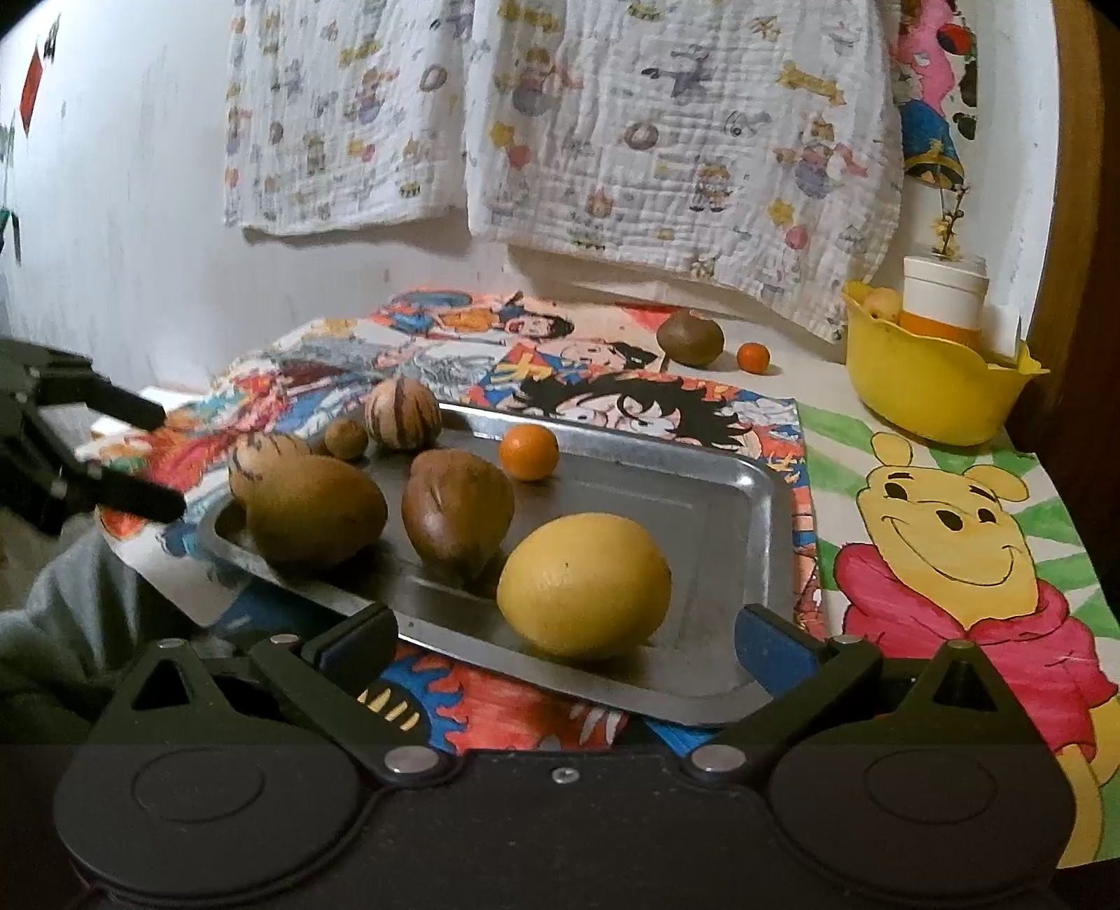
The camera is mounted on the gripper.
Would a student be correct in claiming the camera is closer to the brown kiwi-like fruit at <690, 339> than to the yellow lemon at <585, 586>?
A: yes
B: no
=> B
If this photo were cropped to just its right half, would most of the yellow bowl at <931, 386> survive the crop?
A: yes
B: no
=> A
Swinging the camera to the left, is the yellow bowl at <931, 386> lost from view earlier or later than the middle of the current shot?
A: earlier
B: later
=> A
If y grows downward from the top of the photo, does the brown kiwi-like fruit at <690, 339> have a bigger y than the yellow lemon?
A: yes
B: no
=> B
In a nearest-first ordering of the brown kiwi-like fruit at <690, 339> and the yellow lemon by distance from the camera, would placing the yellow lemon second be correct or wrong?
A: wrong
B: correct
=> A
